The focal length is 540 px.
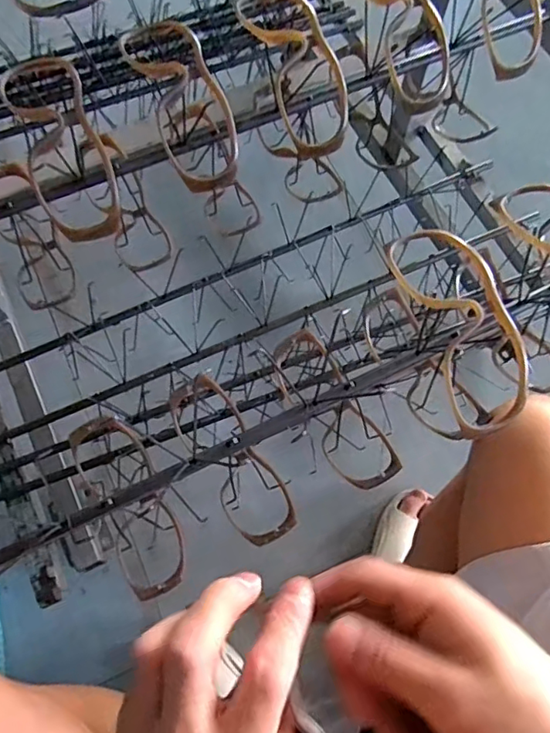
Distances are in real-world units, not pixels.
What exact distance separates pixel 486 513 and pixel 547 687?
218 mm

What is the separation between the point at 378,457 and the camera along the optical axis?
80.8 centimetres

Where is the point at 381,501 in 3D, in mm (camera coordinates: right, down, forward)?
(155, 197, 793)

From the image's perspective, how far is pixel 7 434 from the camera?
617mm

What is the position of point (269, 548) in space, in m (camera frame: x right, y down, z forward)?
(-0.008, 0.265, 0.786)

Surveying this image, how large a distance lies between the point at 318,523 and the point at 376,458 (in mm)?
128

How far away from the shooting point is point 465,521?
458 millimetres

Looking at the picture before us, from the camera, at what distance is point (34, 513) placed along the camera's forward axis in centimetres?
59.4

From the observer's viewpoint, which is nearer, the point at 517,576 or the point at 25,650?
the point at 517,576

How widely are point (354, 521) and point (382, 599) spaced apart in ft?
1.80

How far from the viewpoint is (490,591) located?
390 mm

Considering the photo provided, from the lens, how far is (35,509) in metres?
0.60

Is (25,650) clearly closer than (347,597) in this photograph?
No

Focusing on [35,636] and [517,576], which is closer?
[517,576]

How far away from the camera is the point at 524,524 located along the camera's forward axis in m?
0.41

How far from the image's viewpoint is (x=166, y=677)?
212 millimetres

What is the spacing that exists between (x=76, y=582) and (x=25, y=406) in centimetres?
25.1

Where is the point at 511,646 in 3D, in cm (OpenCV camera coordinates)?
(10.5, 12.4, 24.0)

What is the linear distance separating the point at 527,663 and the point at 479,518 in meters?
0.22

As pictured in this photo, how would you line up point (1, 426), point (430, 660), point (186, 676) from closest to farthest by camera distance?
point (186, 676), point (430, 660), point (1, 426)

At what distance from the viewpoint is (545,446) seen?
0.41 m

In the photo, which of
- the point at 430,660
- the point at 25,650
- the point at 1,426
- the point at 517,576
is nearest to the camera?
the point at 430,660
